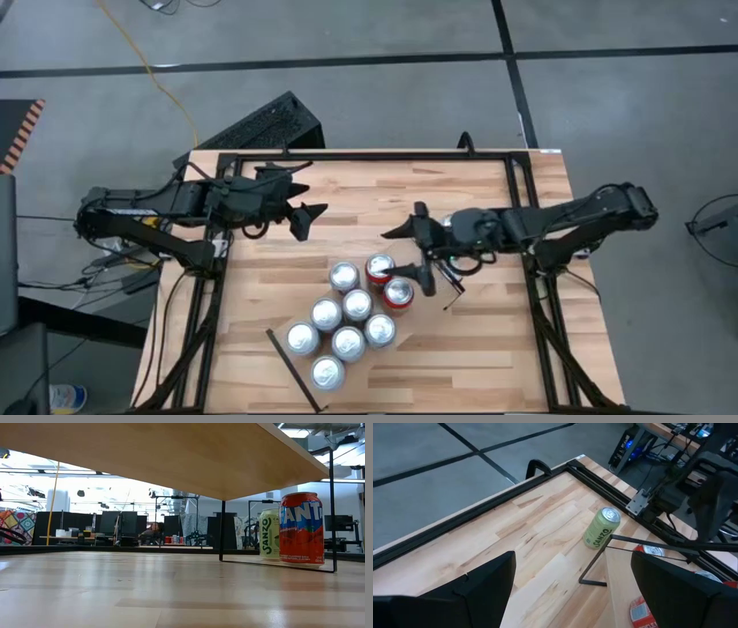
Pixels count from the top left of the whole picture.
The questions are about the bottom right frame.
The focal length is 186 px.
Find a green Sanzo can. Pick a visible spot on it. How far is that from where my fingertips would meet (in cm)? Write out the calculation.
Where the fingertips would meet: pixel (574, 559), depth ~ 11.0 cm
Green Sanzo can: pixel (602, 528), depth ~ 48.6 cm
Forward = object depth - fingertip depth = 48.6 - 11.0 = 37.6 cm
Right of the fingertips ~ 10.9 cm
Down from the fingertips ~ -1.6 cm
Total distance = sqrt(forward**2 + right**2 + down**2) = sqrt(37.6**2 + 10.9**2 + (-1.6)**2) = 39.2 cm
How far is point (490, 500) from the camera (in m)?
0.54
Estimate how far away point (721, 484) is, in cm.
21.6
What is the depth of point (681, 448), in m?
1.68
